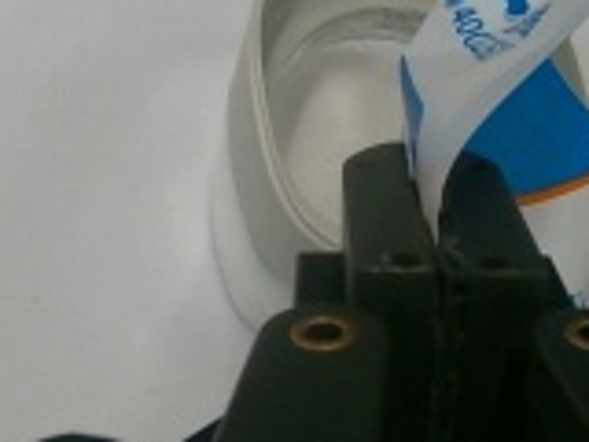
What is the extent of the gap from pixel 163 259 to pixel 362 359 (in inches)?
7.30

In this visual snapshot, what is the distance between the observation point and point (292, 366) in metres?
0.074

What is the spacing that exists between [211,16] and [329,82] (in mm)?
91

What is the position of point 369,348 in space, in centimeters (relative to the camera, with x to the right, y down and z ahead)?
(0.7, 1.2, 7.6)

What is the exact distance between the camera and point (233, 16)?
0.933 feet

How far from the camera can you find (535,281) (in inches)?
3.33

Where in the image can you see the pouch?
[520, 68]

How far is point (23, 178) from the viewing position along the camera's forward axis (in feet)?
0.837

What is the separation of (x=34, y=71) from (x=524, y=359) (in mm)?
222

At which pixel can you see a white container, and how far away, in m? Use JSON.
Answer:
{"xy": [318, 68], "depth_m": 0.205}

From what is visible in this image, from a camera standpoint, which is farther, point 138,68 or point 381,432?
point 138,68

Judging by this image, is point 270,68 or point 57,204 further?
point 57,204

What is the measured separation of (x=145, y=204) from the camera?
25.9cm

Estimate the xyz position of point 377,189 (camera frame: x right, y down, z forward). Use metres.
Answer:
(0.012, -0.004, 0.110)

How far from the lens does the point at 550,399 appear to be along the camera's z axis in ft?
0.234

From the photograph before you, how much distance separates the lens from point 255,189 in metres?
0.172

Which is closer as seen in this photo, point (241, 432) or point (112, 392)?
point (241, 432)

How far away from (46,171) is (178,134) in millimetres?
43

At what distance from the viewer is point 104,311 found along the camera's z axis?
247 millimetres
